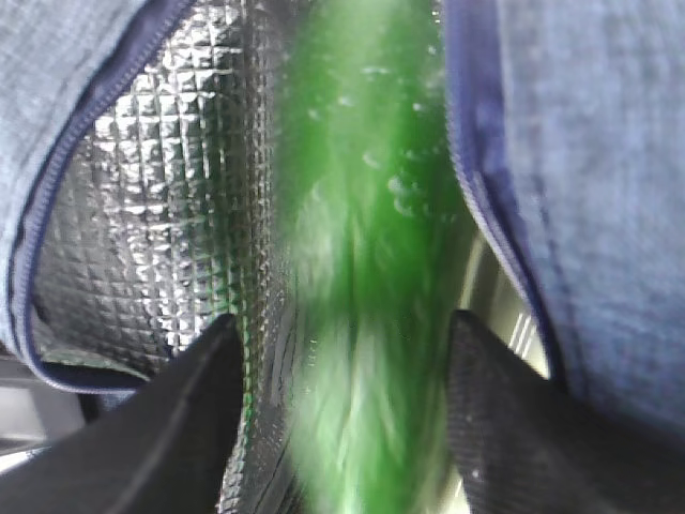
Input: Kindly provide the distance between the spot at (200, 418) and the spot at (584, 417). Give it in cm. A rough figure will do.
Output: Around 6 centimeters, point to point.
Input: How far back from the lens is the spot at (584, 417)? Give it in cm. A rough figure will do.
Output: 8 centimeters from the camera.
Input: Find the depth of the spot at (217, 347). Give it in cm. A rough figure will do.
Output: About 10 centimeters.
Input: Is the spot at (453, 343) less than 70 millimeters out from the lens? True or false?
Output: false
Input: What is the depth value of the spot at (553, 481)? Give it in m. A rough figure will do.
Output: About 0.06 meters from the camera.
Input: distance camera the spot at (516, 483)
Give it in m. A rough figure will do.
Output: I'd estimate 0.08 meters.
